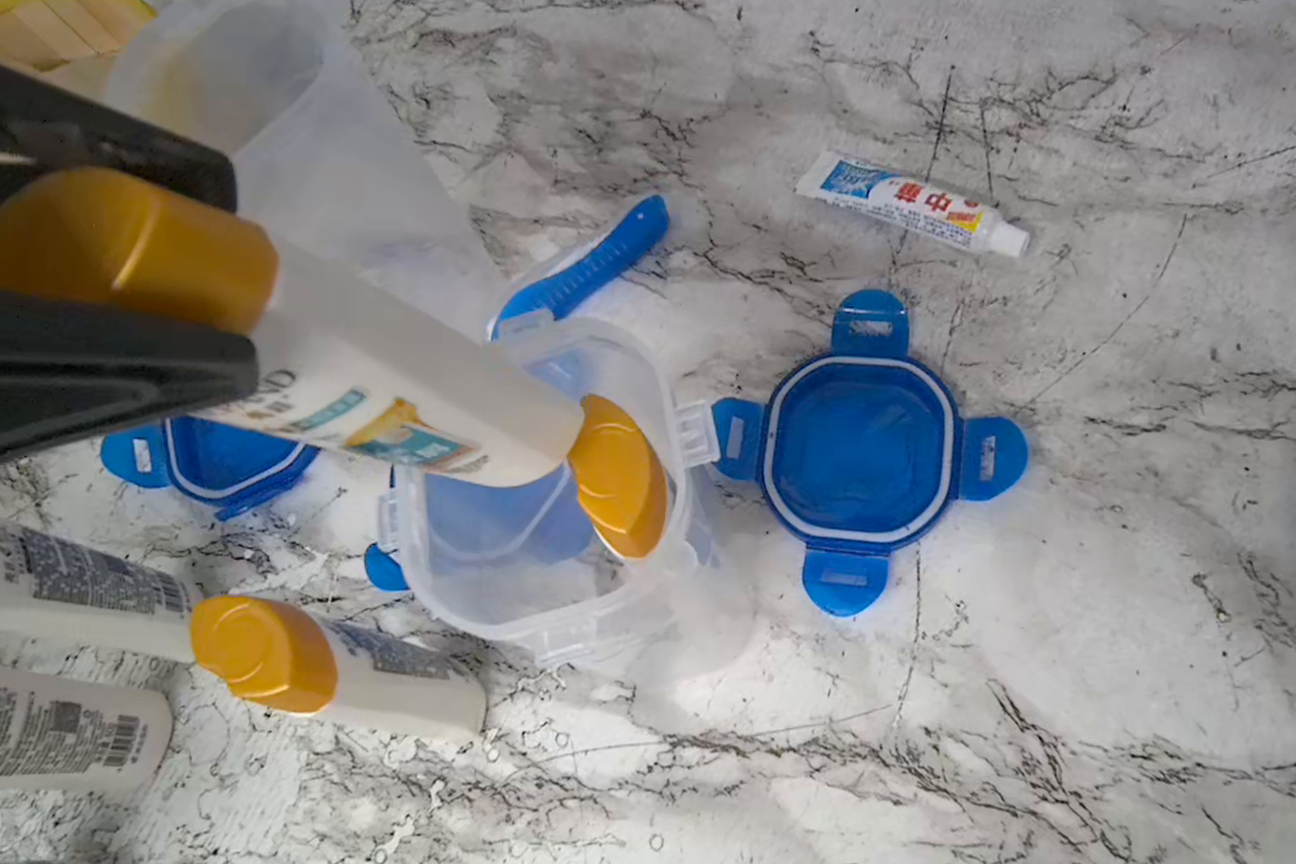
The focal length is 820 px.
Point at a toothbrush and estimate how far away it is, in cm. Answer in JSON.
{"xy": [602, 253], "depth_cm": 38.5}
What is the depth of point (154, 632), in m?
0.34
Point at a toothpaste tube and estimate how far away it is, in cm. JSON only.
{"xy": [913, 204], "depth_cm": 36.9}
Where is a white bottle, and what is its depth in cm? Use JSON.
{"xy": [406, 381], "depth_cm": 14.4}
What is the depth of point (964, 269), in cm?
37.6
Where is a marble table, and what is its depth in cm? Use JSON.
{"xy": [1146, 827], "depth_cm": 29.3}
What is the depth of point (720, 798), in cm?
31.7
